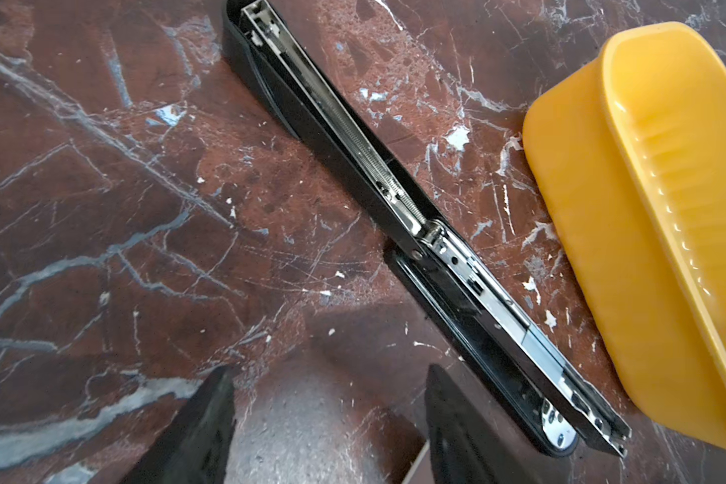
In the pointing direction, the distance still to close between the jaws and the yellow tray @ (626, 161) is 9.9 cm.
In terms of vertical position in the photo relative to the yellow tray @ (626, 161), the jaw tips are further down.
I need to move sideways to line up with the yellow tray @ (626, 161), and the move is 15.7 cm to the right.
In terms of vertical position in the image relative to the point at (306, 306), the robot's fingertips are further down.
